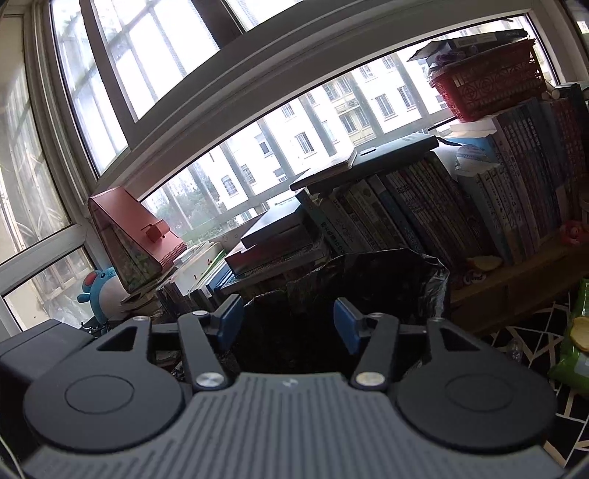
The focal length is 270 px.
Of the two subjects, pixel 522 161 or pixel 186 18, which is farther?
pixel 186 18

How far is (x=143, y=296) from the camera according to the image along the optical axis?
1.665ft

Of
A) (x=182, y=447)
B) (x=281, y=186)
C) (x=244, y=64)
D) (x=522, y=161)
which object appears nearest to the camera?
(x=182, y=447)

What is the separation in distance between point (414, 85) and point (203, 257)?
23.73 inches

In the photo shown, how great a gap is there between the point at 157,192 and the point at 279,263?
0.533 metres

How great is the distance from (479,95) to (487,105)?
0.064 ft

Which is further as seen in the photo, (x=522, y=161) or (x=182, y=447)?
(x=522, y=161)

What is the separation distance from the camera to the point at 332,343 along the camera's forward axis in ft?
1.079

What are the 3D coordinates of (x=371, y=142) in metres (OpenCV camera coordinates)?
(0.175, -0.208, 0.565)

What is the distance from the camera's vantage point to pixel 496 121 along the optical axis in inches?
10.81

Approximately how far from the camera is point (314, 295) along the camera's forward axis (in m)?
0.316

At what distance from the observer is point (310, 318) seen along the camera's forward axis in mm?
325

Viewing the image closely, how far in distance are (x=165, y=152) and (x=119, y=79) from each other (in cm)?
24.9

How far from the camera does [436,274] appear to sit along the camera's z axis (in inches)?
8.07

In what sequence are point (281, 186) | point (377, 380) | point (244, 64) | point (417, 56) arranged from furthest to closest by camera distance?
1. point (281, 186)
2. point (244, 64)
3. point (417, 56)
4. point (377, 380)

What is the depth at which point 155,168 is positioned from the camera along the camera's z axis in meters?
0.595

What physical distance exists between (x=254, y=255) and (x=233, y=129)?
0.885 feet

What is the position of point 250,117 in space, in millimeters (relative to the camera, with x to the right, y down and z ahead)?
(-82, -234, 504)

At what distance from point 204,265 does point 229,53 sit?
1.446 ft

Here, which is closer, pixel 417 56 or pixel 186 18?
pixel 417 56

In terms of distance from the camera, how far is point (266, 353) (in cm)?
33.2

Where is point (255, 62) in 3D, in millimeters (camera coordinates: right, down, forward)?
(-67, -316, 426)

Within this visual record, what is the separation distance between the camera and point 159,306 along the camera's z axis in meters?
0.493
